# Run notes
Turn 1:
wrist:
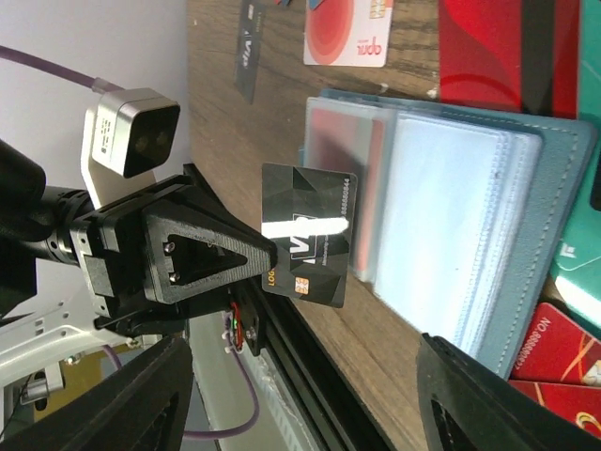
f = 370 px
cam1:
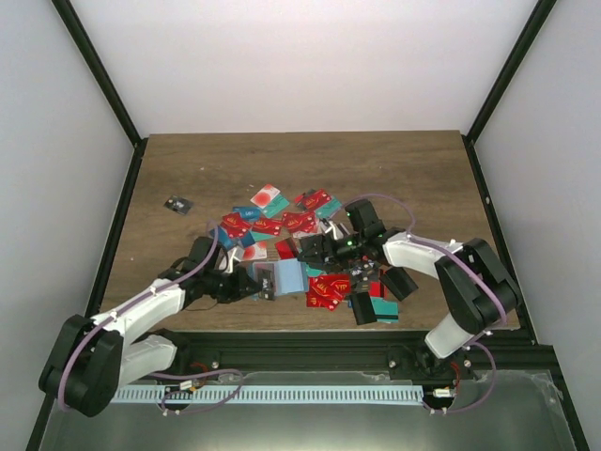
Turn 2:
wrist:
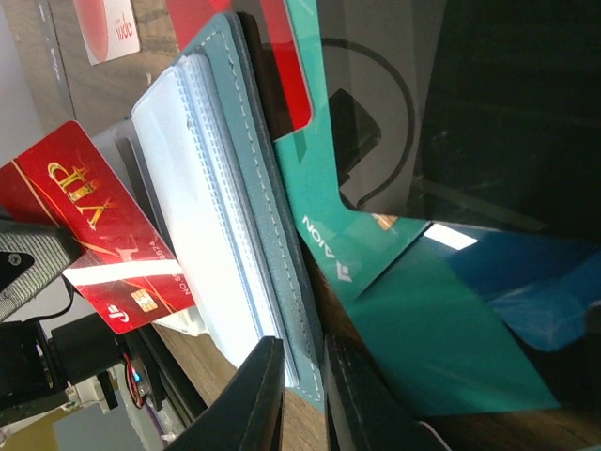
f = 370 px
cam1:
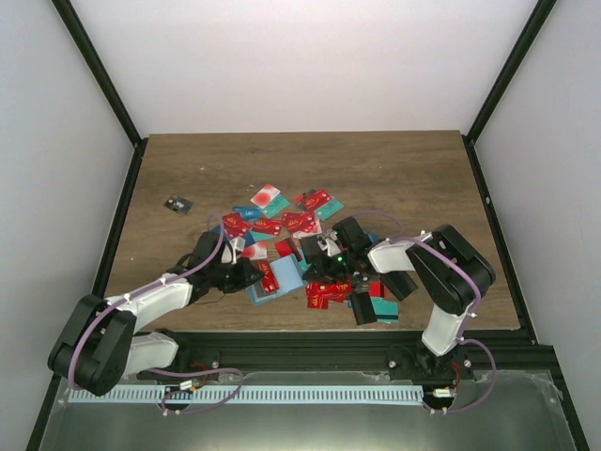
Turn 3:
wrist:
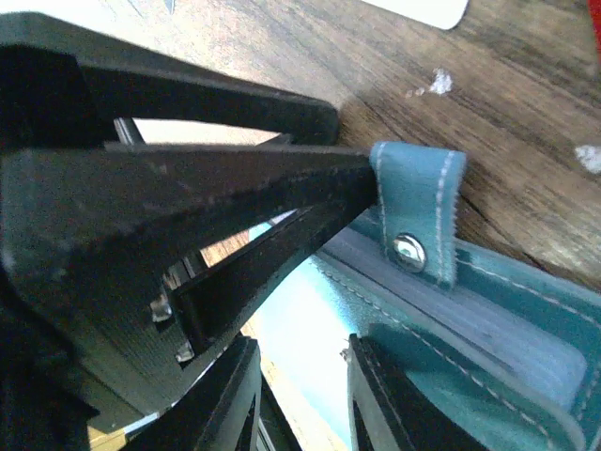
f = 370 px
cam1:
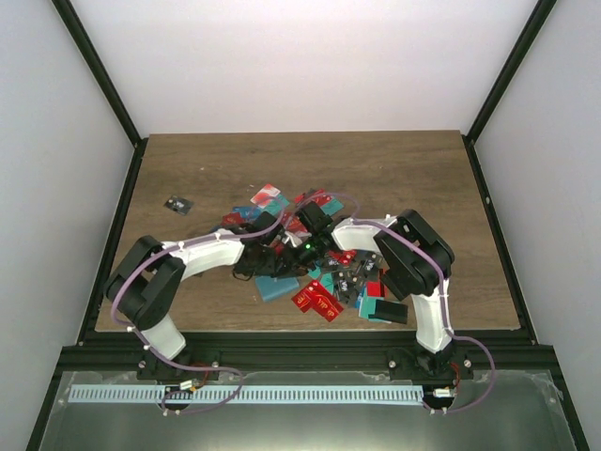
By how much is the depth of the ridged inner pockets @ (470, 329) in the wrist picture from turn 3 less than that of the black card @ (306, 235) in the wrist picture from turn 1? 14 cm
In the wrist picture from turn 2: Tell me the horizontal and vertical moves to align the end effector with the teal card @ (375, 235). right 1 cm, up 4 cm
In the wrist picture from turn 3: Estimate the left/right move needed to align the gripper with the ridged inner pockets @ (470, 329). right 3 cm
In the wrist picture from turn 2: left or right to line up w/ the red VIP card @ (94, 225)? left
